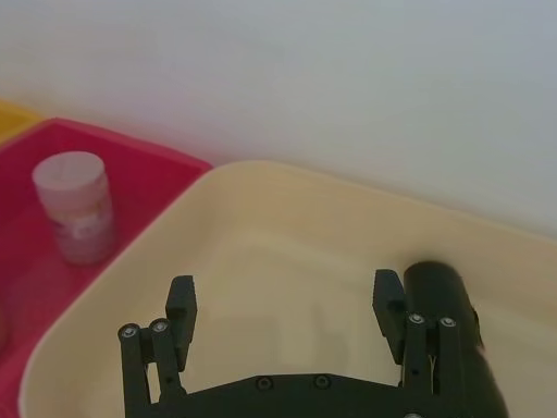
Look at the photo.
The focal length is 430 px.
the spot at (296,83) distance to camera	13.0 in
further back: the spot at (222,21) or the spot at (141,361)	the spot at (222,21)
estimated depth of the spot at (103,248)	13.3 in
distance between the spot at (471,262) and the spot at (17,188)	14.8 in
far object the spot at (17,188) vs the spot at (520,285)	the spot at (17,188)
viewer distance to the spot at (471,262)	12.1 in
